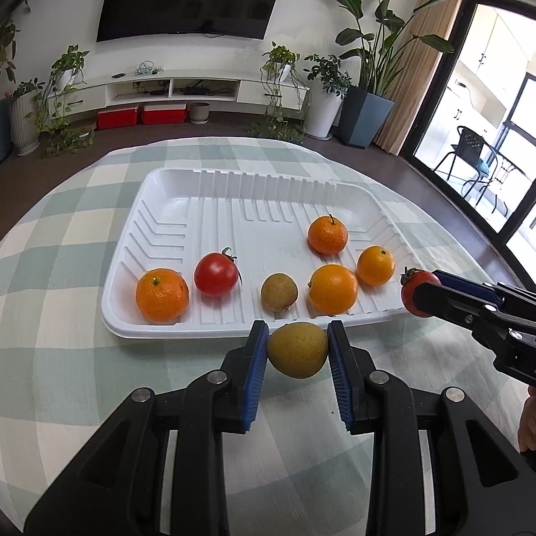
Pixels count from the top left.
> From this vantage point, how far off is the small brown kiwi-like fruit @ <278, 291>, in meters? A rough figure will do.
The camera is 0.19 m from the small brown kiwi-like fruit @ <278, 291>.
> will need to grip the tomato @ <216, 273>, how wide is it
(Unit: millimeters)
About 35 mm, judging by the image.
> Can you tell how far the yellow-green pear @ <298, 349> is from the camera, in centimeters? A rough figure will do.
11 cm, roughly.
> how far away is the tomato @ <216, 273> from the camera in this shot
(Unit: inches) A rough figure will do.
It's about 7 in away.
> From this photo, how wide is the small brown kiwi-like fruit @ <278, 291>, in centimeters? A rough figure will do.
The small brown kiwi-like fruit @ <278, 291>: about 3 cm.
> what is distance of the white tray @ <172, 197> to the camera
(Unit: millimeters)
Around 268 mm.
